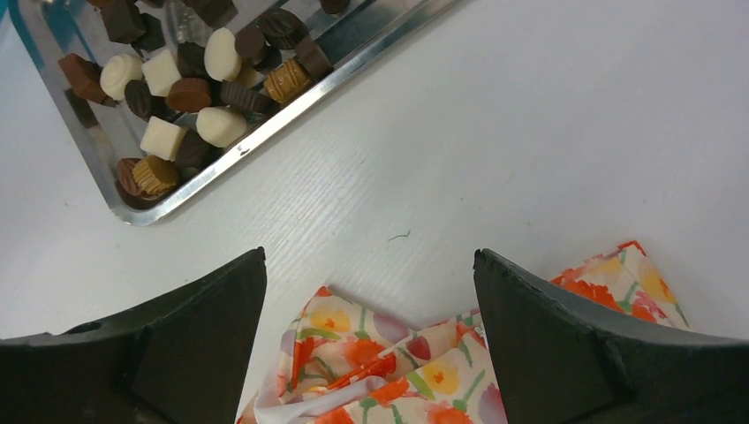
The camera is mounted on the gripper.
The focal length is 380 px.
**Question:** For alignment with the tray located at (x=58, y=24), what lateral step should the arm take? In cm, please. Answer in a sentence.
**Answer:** The horizontal offset in the image from the tool tip to the tray located at (x=58, y=24) is 27.3 centimeters left.

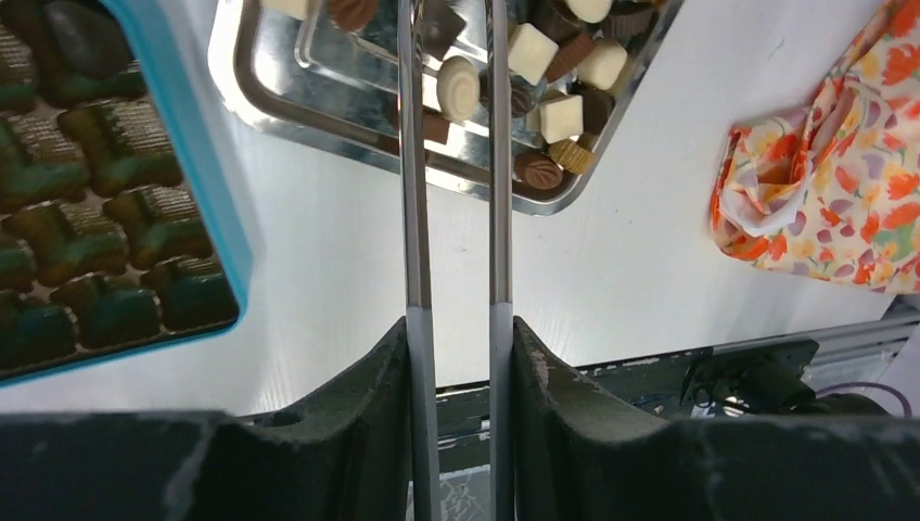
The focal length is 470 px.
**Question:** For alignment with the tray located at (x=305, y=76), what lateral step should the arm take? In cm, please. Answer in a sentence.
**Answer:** The horizontal offset in the image from the tool tip to the tray located at (x=305, y=76) is 9.1 centimeters left.

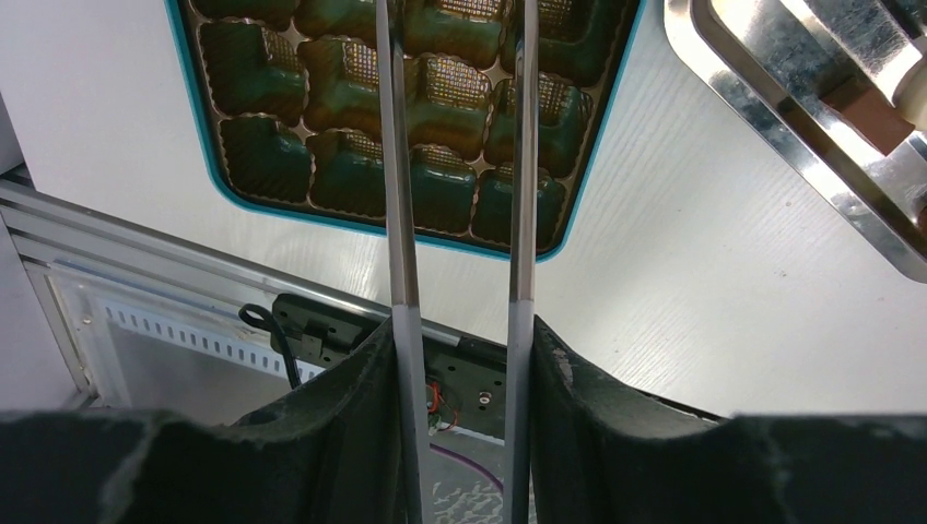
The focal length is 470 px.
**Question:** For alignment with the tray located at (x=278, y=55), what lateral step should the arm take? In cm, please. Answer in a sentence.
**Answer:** The horizontal offset in the image from the tool tip to the tray located at (x=278, y=55) is 8.7 centimeters left.

